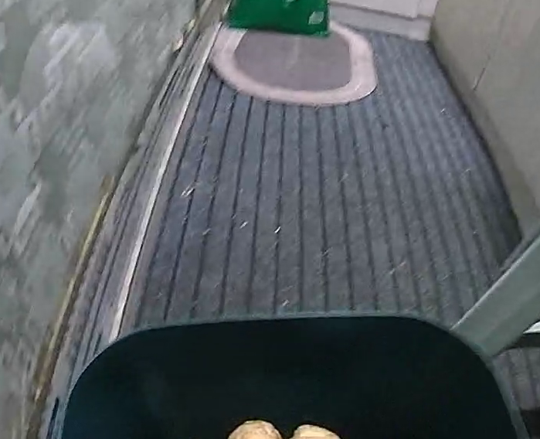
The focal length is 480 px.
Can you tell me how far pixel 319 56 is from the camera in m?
1.140

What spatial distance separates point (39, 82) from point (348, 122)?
0.702m

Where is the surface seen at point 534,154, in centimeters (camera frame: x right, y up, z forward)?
(45.4, 13.6, 73.5)

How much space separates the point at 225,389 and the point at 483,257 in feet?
1.887

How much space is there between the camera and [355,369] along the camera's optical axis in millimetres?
269

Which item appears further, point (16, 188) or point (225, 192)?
point (225, 192)

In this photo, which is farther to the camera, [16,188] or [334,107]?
[334,107]

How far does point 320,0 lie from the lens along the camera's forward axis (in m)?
1.183

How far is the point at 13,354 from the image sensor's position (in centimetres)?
29.1

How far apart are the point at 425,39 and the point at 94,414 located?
1.443 metres

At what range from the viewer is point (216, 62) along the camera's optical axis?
1.034 meters

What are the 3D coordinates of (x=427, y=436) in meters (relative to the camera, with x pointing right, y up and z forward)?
(0.105, -0.139, 0.276)

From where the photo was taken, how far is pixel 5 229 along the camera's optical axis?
27.9cm

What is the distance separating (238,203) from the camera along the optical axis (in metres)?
0.718

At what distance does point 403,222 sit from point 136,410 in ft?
1.886

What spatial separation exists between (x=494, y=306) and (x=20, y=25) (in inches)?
14.44

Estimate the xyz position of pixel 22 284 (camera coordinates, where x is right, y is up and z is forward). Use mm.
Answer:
(-179, -39, 309)

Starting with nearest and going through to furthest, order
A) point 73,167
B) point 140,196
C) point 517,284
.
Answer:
point 517,284 → point 73,167 → point 140,196

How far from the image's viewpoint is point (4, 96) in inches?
10.20

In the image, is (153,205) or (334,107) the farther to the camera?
(334,107)

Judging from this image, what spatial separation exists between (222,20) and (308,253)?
79.6cm

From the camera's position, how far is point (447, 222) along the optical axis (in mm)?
748

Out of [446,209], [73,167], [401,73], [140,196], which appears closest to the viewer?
[73,167]
